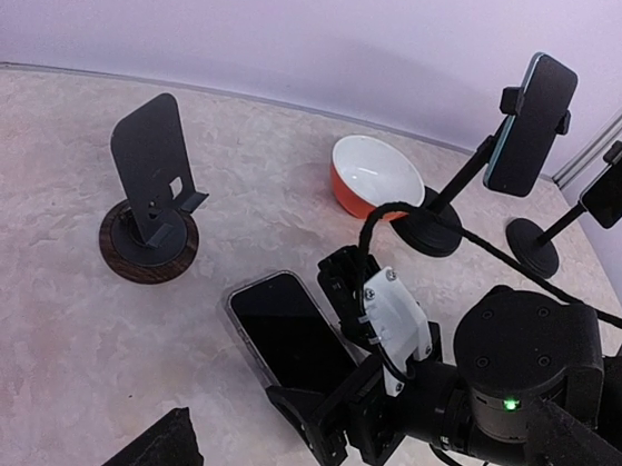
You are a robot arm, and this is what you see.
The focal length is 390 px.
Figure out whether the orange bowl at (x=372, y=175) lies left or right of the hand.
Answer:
Right.
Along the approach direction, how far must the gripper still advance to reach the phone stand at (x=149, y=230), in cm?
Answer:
~17.9 centimetres.
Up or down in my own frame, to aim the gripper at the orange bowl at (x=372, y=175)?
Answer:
Down.
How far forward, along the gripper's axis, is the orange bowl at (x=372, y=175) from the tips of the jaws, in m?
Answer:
~0.403 metres.
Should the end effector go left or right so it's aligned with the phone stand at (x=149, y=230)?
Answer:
Left.
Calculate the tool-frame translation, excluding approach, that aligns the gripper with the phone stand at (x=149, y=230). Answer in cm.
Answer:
Left by 15.5 centimetres, down by 2.5 centimetres.
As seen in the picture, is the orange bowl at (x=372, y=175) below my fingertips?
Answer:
No.
